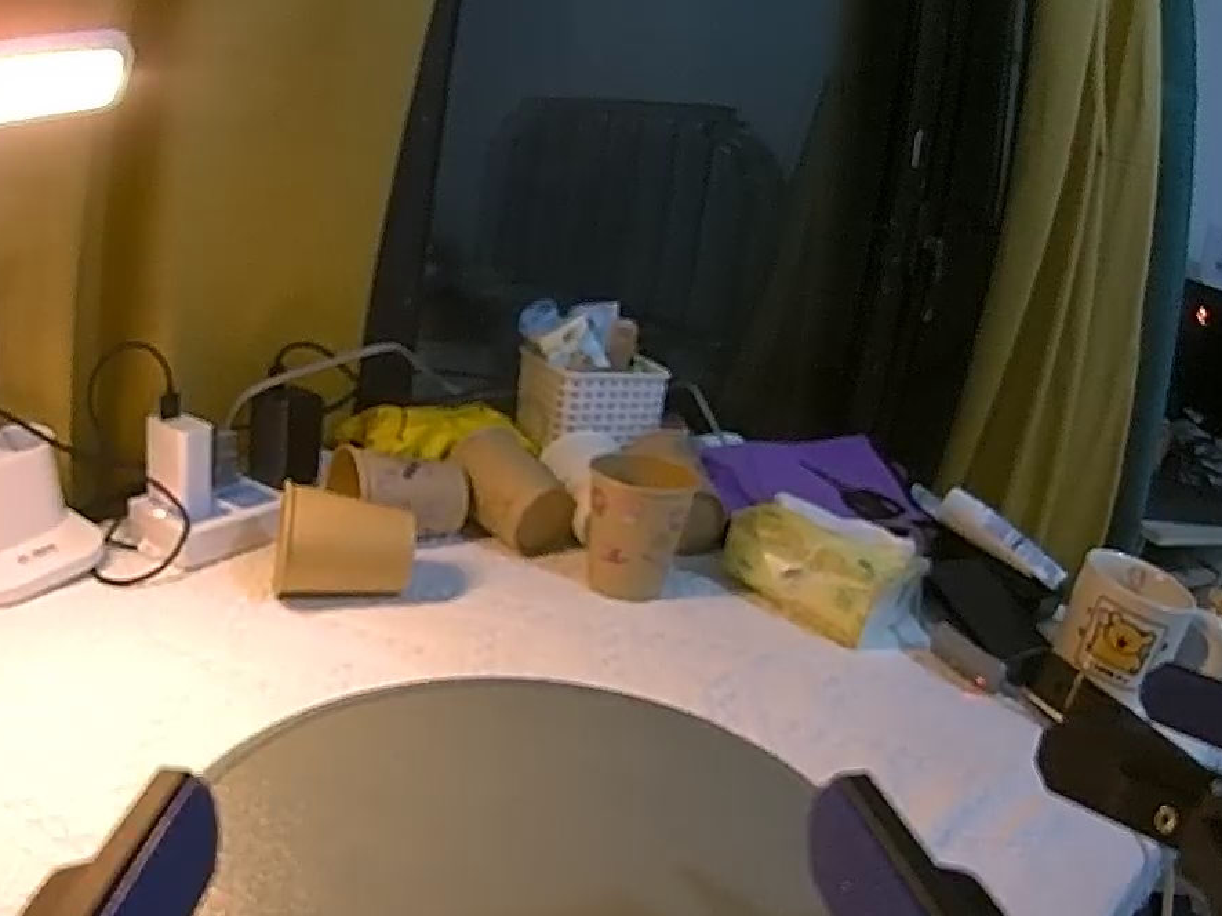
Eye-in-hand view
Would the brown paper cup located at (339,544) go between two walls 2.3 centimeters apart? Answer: No
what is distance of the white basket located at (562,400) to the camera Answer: 64.4 centimeters
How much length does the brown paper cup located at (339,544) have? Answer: 8.1 centimeters
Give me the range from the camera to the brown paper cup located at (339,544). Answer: 48.6 centimeters
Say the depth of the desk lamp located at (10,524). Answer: 46.8 centimeters
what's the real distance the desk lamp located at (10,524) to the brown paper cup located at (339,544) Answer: 21.7 centimeters
